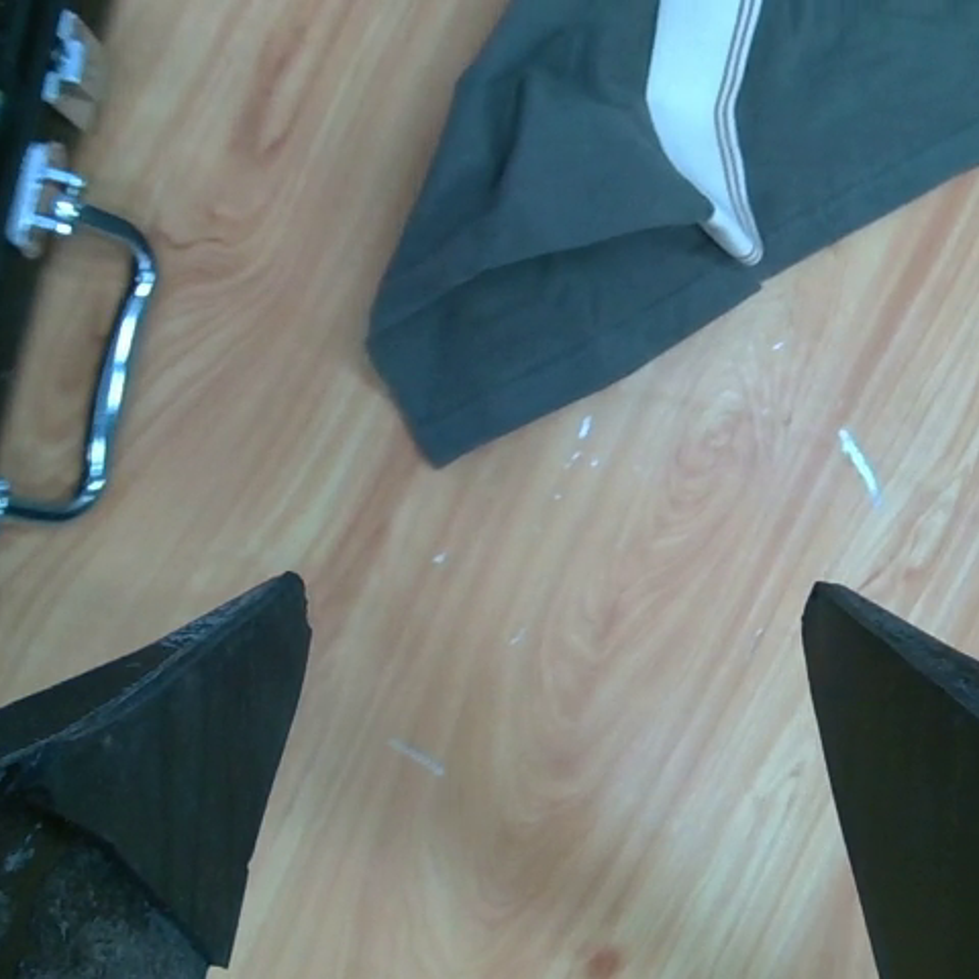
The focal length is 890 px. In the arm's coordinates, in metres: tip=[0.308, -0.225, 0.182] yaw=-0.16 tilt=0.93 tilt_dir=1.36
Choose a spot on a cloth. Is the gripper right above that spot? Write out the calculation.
Cloth: at (561, 294)
Spot straight below the gripper: (523, 562)
Offset right in the image ≈ 0.011 m
Offset up in the image ≈ 0.094 m
Image right, in the arm's axes = (cos(yaw), sin(yaw)) = (cos(-0.16), sin(-0.16)) = (0.987, -0.159)
Image up, in the arm's axes = (-sin(yaw), cos(yaw)) = (0.159, 0.987)
Move = offset right * image right + offset up * image up = 0.011 * (0.987, -0.159) + 0.094 * (0.159, 0.987) = (0.026, 0.091) m
Goal = tip + move = (0.308, -0.225) + (0.026, 0.091) = (0.334, -0.134) m
Distance to move = sqrt(0.026^2 + 0.091^2) = 0.095 m
Lined up (within 0.02 m)? 0.095 >= 0.02, so no
